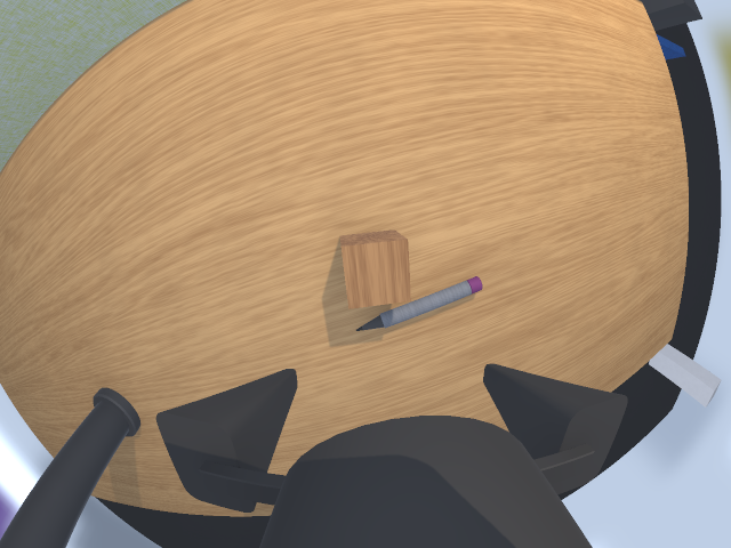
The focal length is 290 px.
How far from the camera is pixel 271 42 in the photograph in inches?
7.94

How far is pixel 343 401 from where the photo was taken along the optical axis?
1.061 feet

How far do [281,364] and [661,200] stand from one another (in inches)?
25.61

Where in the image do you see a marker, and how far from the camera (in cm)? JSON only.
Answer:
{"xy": [424, 304], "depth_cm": 28.0}

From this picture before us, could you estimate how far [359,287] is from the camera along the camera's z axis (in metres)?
0.227

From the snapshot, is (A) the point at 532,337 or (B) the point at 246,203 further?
(A) the point at 532,337

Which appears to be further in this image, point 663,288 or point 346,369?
point 663,288

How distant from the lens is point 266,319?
282mm

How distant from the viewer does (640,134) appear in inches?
10.23

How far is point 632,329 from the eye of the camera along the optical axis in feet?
1.200

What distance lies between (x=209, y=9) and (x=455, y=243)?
367 millimetres

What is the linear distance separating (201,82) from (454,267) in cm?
31.9

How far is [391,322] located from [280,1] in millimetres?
351

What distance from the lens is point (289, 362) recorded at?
0.984 ft

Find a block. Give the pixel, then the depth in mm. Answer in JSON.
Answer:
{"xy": [376, 268], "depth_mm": 224}

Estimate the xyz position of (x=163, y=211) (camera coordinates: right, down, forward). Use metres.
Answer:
(-0.204, -0.063, 0.237)

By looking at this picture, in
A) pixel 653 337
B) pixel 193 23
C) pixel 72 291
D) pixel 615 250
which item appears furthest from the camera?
pixel 653 337

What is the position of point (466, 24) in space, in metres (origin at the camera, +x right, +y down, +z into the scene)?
(0.107, -0.264, 0.210)

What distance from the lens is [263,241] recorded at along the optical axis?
259mm
